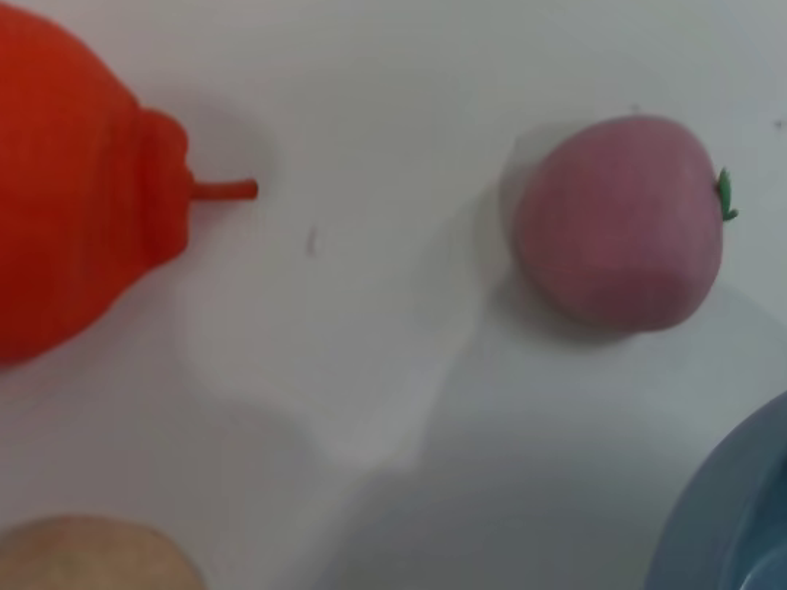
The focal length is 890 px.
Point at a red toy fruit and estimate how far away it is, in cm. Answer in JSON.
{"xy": [617, 225], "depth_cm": 22.6}
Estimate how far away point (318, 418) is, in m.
0.236
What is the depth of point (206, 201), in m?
0.245
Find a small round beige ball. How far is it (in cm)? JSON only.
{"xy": [60, 552], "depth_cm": 18.5}
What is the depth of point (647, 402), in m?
0.262
